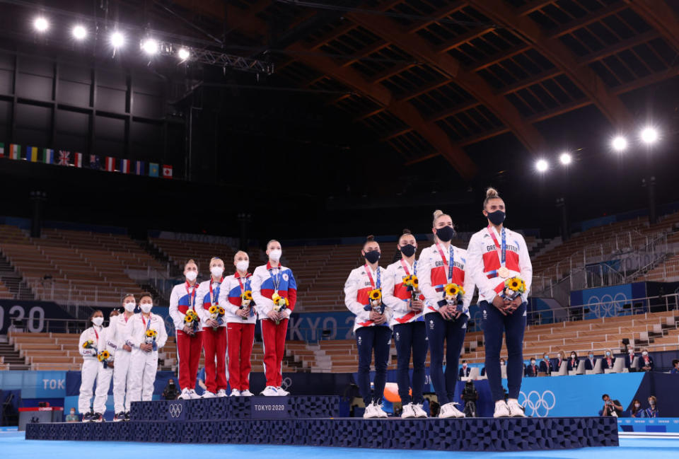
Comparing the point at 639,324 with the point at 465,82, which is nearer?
the point at 639,324

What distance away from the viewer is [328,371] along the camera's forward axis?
90.2 ft

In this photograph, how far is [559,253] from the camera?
31594 mm

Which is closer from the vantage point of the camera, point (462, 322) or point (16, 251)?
point (462, 322)

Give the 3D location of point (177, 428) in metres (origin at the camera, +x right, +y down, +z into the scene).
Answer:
(-2.24, 2.76, 9.66)

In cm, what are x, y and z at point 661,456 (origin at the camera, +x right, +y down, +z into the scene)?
(255, 180, 552)

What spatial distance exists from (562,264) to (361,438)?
81.3 ft

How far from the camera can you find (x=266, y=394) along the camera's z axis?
9.12m

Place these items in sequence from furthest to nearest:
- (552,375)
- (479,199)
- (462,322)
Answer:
1. (479,199)
2. (552,375)
3. (462,322)

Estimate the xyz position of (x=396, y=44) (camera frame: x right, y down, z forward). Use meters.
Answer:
(2.23, -7.24, 27.31)

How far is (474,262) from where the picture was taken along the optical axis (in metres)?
6.63

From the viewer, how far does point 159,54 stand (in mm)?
24188

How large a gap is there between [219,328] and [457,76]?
21.0 m

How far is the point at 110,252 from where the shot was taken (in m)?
31.5

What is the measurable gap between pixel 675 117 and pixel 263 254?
20.3 meters

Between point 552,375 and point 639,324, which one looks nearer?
point 552,375

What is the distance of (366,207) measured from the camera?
33250 millimetres

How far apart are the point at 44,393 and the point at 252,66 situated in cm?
1344

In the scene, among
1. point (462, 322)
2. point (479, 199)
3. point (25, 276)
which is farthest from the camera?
point (479, 199)

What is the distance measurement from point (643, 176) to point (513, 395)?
25424 millimetres

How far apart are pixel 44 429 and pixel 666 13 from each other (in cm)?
2177

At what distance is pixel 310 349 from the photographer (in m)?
28.9

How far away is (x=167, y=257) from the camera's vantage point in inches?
1303
